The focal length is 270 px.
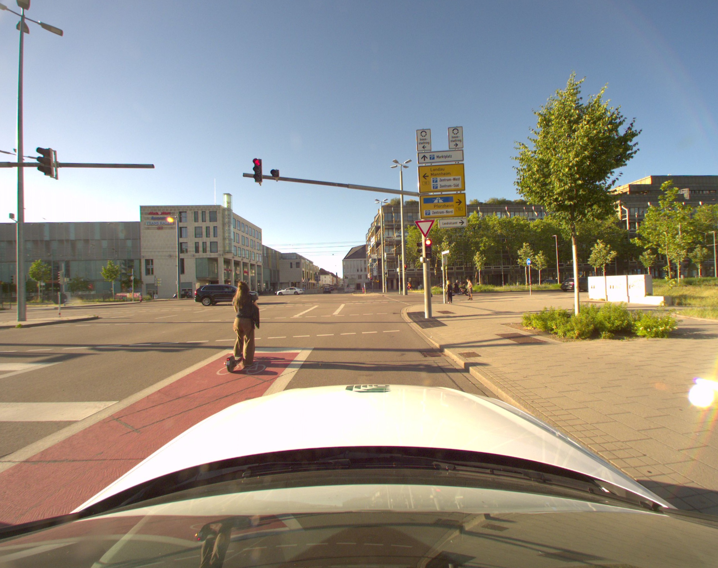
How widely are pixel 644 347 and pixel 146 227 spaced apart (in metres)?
78.6

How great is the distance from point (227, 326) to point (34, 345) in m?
4.69

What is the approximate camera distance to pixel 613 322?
637 cm

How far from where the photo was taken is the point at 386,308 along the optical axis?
15.9 m

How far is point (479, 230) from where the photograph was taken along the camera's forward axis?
193 ft

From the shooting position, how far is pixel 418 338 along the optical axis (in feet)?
23.8

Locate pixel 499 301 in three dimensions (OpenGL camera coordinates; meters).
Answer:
(9.05, -1.24, -17.91)

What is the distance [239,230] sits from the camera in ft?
235

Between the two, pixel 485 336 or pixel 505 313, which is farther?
pixel 505 313

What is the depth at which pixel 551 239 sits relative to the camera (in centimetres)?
5758

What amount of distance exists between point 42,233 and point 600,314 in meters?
92.9

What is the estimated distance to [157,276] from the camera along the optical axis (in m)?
60.4

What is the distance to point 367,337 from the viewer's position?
7613mm

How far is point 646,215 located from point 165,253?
76.9 metres

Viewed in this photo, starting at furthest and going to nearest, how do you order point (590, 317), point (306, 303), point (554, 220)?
point (306, 303) → point (554, 220) → point (590, 317)

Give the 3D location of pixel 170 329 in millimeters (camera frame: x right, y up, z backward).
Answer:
(-6856, -1652, -9533)

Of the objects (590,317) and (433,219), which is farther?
(433,219)

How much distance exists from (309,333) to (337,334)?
2.89 ft

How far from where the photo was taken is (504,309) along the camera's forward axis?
42.7 ft

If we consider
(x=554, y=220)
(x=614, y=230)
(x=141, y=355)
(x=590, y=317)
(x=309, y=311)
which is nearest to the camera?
(x=141, y=355)

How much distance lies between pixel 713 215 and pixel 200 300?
101 metres

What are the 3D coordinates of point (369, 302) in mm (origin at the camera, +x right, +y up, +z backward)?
(405, -1544, -20578)

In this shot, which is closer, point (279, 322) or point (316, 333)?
point (316, 333)
